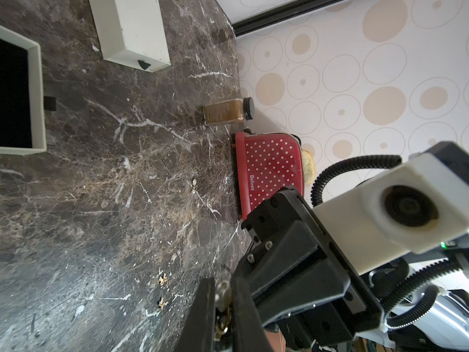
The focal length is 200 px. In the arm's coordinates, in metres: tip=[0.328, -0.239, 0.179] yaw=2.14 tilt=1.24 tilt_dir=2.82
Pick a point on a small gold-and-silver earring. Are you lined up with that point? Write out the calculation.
Small gold-and-silver earring: at (222, 304)
Spot straight below the gripper: (35, 256)
Error right in the image ~ -0.005 m, ignoring height (the point only appears right of the landing spot because of the viewpoint)
Error up in the image ~ -0.005 m
Image right, in the arm's axes = (cos(yaw), sin(yaw)) = (cos(2.14), sin(2.14)) = (-0.539, 0.842)
Image up, in the arm's axes = (-sin(yaw), cos(yaw)) = (-0.842, -0.539)
Move = error right * image right + error up * image up = -0.005 * (-0.539, 0.842) + (-0.005) * (-0.842, -0.539) = (0.007, -0.002) m
New position = tip + move = (0.328, -0.239) + (0.007, -0.002) = (0.335, -0.241) m
Distance to move = sqrt(0.007**2 + (-0.002)**2) = 0.007 m
Lined up (within 0.02 m)? 0.007 < 0.02, so yes
